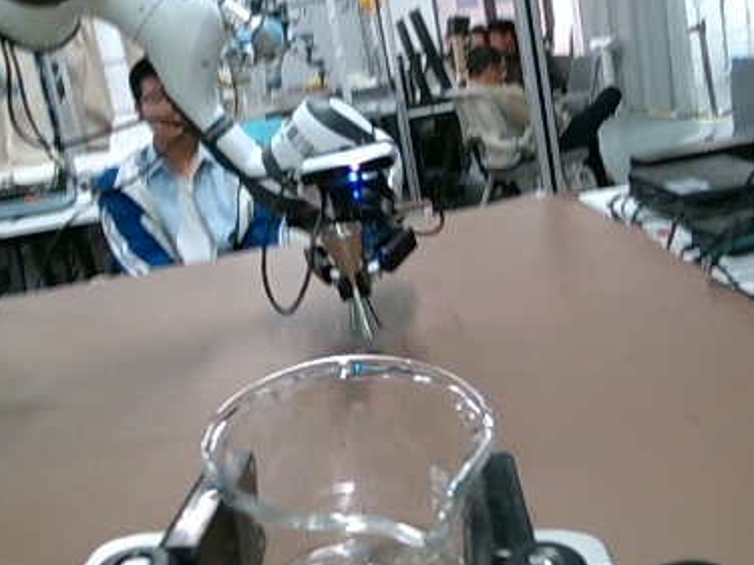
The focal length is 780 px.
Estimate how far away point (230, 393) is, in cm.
85.9
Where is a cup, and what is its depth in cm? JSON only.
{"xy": [344, 461], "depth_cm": 16.4}
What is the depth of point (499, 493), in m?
0.139
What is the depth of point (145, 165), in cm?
207.0
